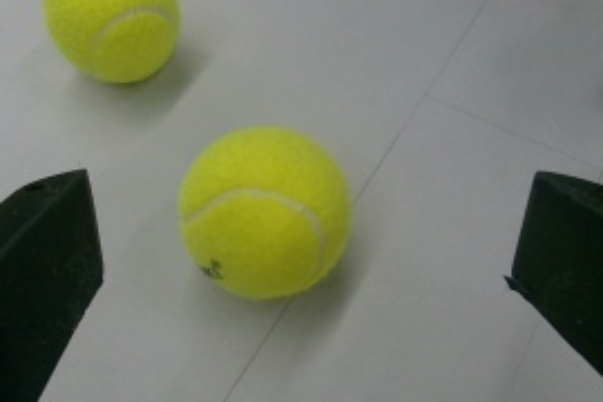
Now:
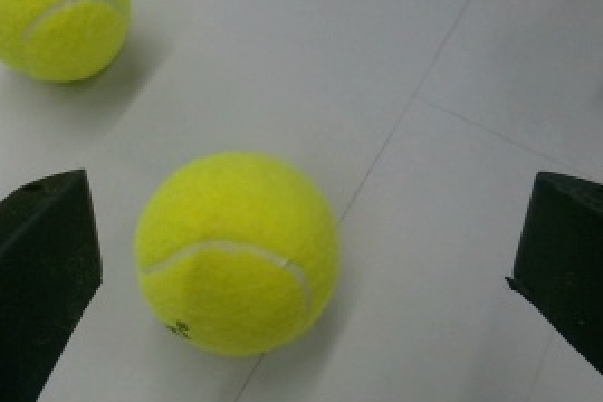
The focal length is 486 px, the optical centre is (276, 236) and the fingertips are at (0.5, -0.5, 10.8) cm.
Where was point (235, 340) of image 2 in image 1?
[259, 277]
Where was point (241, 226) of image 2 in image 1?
[266, 177]
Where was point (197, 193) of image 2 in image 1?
[231, 152]
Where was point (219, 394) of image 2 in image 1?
[246, 341]
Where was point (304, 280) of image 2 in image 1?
[318, 226]
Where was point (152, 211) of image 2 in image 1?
[194, 169]
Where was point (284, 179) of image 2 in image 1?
[303, 145]
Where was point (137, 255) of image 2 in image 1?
[180, 207]
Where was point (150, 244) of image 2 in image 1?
[191, 195]
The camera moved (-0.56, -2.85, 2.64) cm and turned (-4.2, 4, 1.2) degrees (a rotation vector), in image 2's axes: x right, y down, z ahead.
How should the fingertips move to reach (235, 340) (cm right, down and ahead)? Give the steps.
Same point in image 1: (259, 277)
Lens distortion: small
Without the rotation = (259, 277) rotated by (4.2, -4, -1.2) degrees = (225, 242)
Parallax in y = 242 - 340 = -98 px
Pixels from centre = 242 - 236 = 6 px
Depth = (focal length · move down - pixels from centre · move ahead) / parallax = (486 · (-2.85) - 6 · 2.64) / (-98) = (-1385.1 - 15.84) / (-98) = -1400.94 / (-98) = 14.3 cm
Right of the camera = (x - centre x) · depth / focal length = (235 - 276) · 14.3 / 486 = -1.2 cm
Down from the camera = (y - centre y) · depth / focal length = (340 - 236) · 14.3 / 486 = 3.1 cm
Offset = (right, down, depth) - fingertips = (-1.2, 3.1, 14.3) - (0.5, -0.5, 10.8) = (-1.7, 3.6, 3.5) cm
Between the fingers? no
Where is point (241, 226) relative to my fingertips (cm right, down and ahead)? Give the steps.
Same point in image 1: (266, 177)
Lens distortion: small
Without the rotation = (266, 177) rotated by (4.2, -4, -1.2) degrees = (230, 141)
Parallax in y = 141 - 226 = -85 px
Pixels from centre = 141 - 236 = -95 px
Depth = (focal length · move down - pixels from centre · move ahead) / parallax = (486 · (-2.85) - (-95) · 2.64) / (-85) = (-1385.1 - (-250.8)) / (-85) = -1134.3 / (-85) = 13.3 cm
Right of the camera = (x - centre x) · depth / focal length = (241 - 276) · 13.3 / 486 = -1.0 cm
Down from the camera = (y - centre y) · depth / focal length = (226 - 236) · 13.3 / 486 = -0.3 cm
Offset = (right, down, depth) - fingertips = (-1.0, -0.3, 13.3) - (0.5, -0.5, 10.8) = (-1.5, 0.2, 2.5) cm
Between the fingers? no
